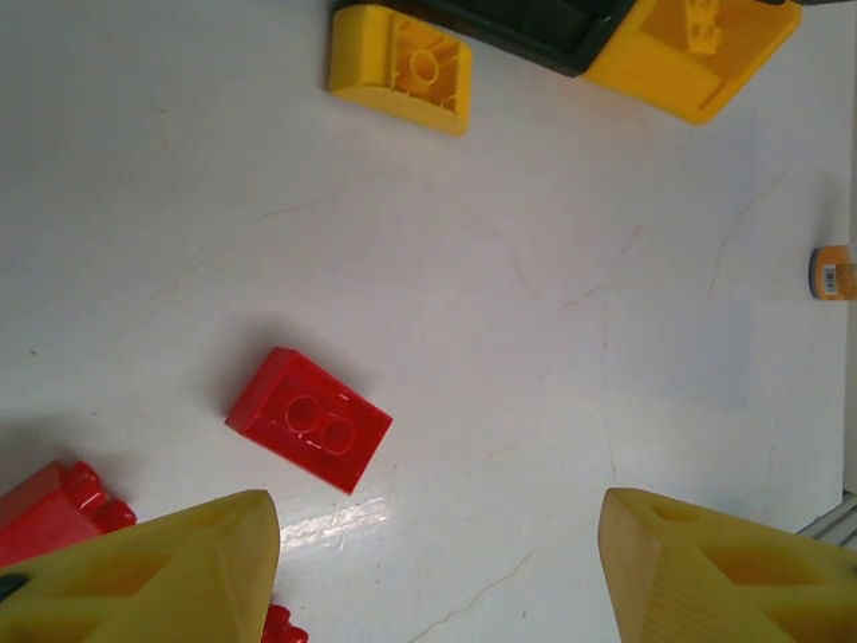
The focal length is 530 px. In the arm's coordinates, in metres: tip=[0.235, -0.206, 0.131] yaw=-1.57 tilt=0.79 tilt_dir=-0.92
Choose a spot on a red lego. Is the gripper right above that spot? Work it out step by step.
Red lego: pixel (308, 417)
Where the gripper would land: (254, 433)
Error right in the picture ~ 0.019 m
Error up in the picture ~ 0.003 m
Picture right, in the arm's axes = (cos(yaw), sin(yaw)) = (cos(-1.57), sin(-1.57)) = (0.001, -1.000)
Picture up, in the arm's axes = (-sin(yaw), cos(yaw)) = (1.000, 0.001)
Move = error right * picture right + error up * picture up = 0.019 * (0.001, -1.000) + 0.003 * (1.000, 0.001) = (0.003, -0.019) m
Goal = tip + move = (0.235, -0.206) + (0.003, -0.019) = (0.238, -0.225) m
Distance to move = sqrt(0.003**2 + (-0.019)**2) = 0.019 m
Lined up (within 0.02 m)? 0.019 < 0.02, so yes
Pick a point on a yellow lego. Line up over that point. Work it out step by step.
Yellow lego: pixel (403, 67)
Where the gripper would land: (254, 433)
Error right in the picture ~ 0.058 m
Error up in the picture ~ 0.132 m
Picture right, in the arm's axes = (cos(yaw), sin(yaw)) = (cos(-1.57), sin(-1.57)) = (0.001, -1.000)
Picture up, in the arm's axes = (-sin(yaw), cos(yaw)) = (1.000, 0.001)
Move = error right * picture right + error up * picture up = 0.058 * (0.001, -1.000) + 0.132 * (1.000, 0.001) = (0.132, -0.058) m
Goal = tip + move = (0.235, -0.206) + (0.132, -0.058) = (0.367, -0.264) m
Distance to move = sqrt(0.132**2 + (-0.058)**2) = 0.144 m
Lined up before moving (within 0.02 m)? 0.144 >= 0.02, so no
